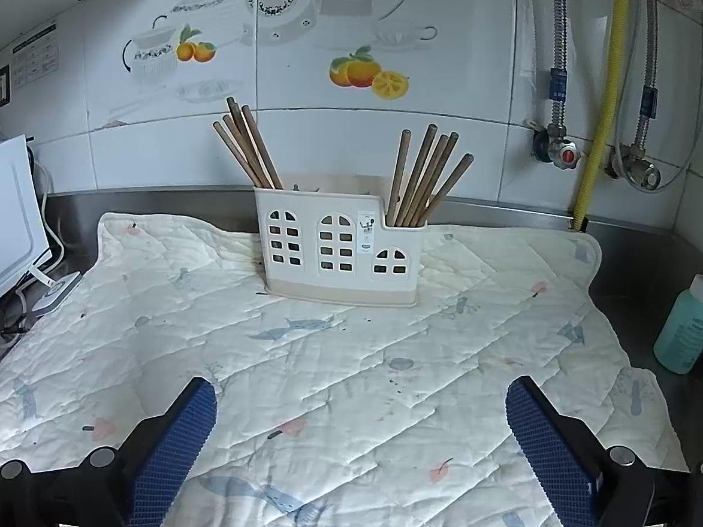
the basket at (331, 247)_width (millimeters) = 186
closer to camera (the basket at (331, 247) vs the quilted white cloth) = quilted white cloth
